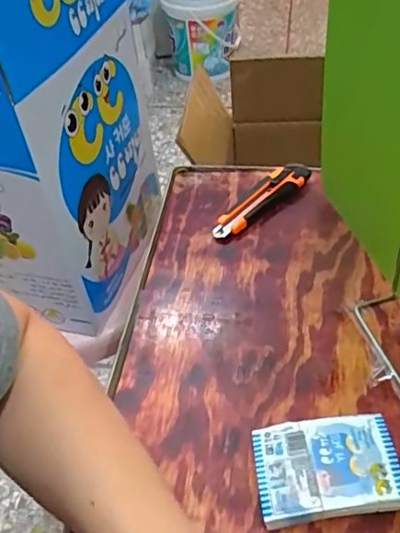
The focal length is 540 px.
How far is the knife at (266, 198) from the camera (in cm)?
66.5
